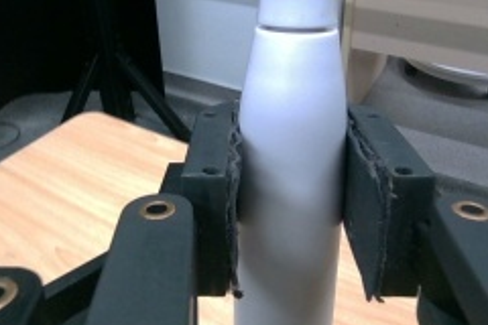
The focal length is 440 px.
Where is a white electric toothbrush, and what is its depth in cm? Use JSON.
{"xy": [293, 120], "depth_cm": 8.7}
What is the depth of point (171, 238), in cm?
6.3
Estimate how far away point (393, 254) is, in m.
0.076
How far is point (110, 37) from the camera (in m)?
1.431
